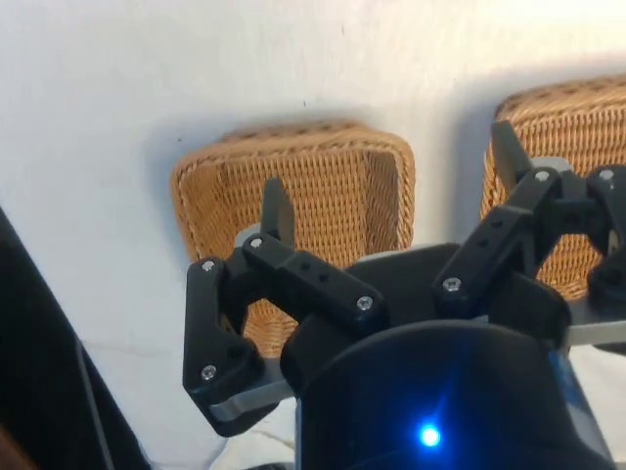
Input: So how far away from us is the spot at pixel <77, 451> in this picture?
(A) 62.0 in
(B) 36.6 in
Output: B
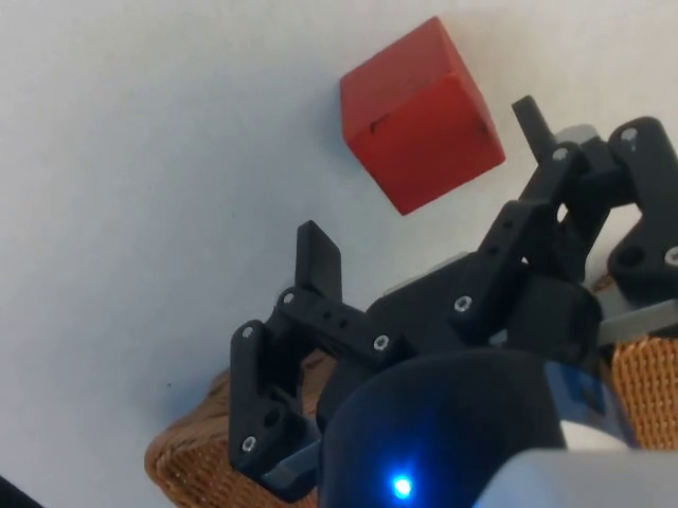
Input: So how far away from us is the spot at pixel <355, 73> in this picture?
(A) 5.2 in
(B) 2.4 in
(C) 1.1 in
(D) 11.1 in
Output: D
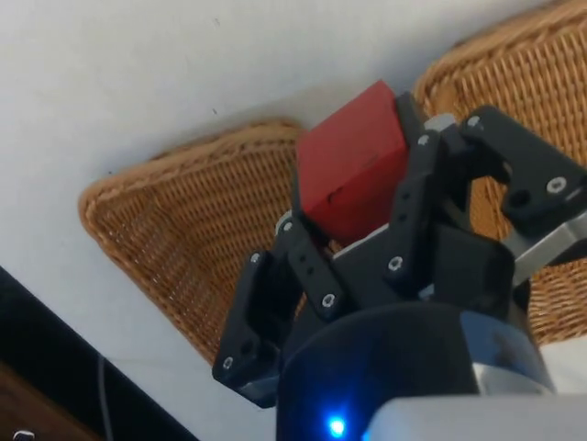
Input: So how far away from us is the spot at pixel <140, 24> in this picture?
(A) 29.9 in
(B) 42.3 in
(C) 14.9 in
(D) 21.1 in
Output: C
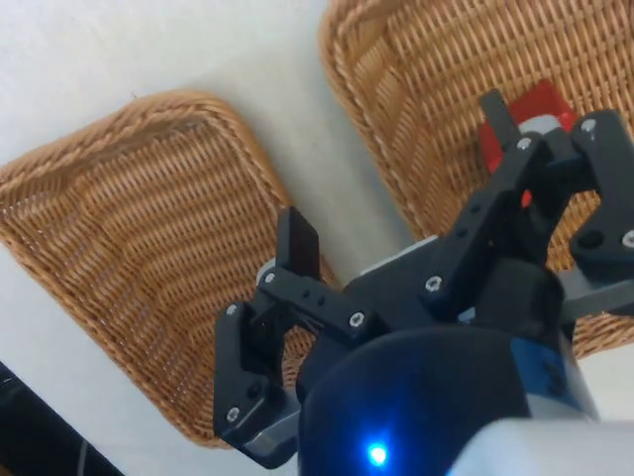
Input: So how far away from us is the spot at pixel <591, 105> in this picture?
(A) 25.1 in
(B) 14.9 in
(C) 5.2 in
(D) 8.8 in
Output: B
